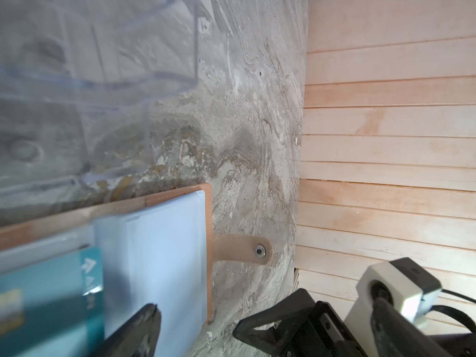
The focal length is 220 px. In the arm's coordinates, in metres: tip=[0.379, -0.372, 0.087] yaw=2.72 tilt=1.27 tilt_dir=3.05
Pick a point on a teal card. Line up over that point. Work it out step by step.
Teal card: pixel (39, 290)
Spot straight below the gripper: (154, 284)
Gap right in the image ≈ -0.045 m
Gap up in the image ≈ 0.025 m (measured parallel to the ground, though from here the point appears below the landing spot)
Image right, in the arm's axes = (cos(yaw), sin(yaw)) = (cos(2.72), sin(2.72)) = (-0.912, 0.409)
Image up, in the arm's axes = (-sin(yaw), cos(yaw)) = (-0.409, -0.912)
Move = gap right × image right + gap up × image up = -0.045 × (-0.912, 0.409) + 0.025 × (-0.409, -0.912) = (0.031, -0.041) m
Goal = tip + move = (0.379, -0.372) + (0.031, -0.041) = (0.410, -0.413) m
Distance to move = √(0.031² + (-0.041)²) = 0.051 m
Lined up already (within 0.02 m)? 0.051 ≥ 0.02, so no
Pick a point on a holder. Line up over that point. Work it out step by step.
Holder: pixel (169, 244)
Spot straight below the gripper: (154, 284)
Gap right in the image ≈ 0.011 m
Gap up in the image ≈ 0.018 m
Image right, in the arm's axes = (cos(yaw), sin(yaw)) = (cos(2.72), sin(2.72)) = (-0.912, 0.409)
Image up, in the arm's axes = (-sin(yaw), cos(yaw)) = (-0.409, -0.912)
Move = gap right × image right + gap up × image up = 0.011 × (-0.912, 0.409) + 0.018 × (-0.409, -0.912) = (-0.017, -0.012) m
Goal = tip + move = (0.379, -0.372) + (-0.017, -0.012) = (0.362, -0.384) m
Distance to move = √((-0.017)² + (-0.012)²) = 0.021 m
Lined up already (within 0.02 m)? 0.021 ≥ 0.02, so no
